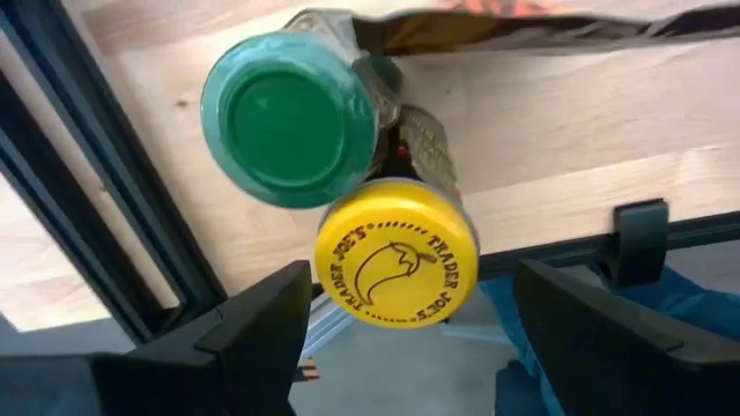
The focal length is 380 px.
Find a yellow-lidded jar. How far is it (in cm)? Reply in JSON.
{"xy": [396, 254], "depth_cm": 10.2}
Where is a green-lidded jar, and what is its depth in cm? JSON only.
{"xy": [290, 119], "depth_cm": 9.3}
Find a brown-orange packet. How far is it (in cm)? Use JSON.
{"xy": [509, 23], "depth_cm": 17.0}
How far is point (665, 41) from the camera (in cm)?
17.2
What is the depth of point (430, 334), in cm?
129.6
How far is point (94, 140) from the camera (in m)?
0.200
